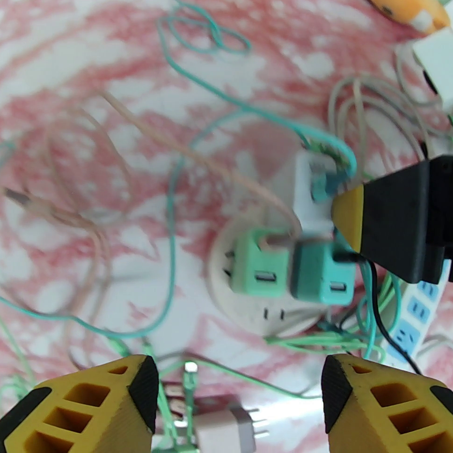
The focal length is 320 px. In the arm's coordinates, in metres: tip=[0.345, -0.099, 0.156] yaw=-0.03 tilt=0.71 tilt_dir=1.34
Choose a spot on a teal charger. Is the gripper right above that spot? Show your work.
Teal charger: at (322, 277)
Where the gripper would land: (189, 314)
Gap right in the image ≈ 0.074 m
Gap up in the image ≈ 0.027 m
Image right, in the arm's axes = (cos(yaw), sin(yaw)) = (cos(-0.03), sin(-0.03)) = (1.000, -0.030)
Image up, in the arm's axes = (-sin(yaw), cos(yaw)) = (0.030, 1.000)
Move = gap right × image right + gap up × image up = 0.074 × (1.000, -0.030) + 0.027 × (0.030, 1.000) = (0.075, 0.025) m
New position = tip + move = (0.345, -0.099) + (0.075, 0.025) = (0.420, -0.074) m
Length of the move = √(0.075² + 0.025²) = 0.079 m
Lined up (within 0.02 m)? 0.079 ≥ 0.02, so no
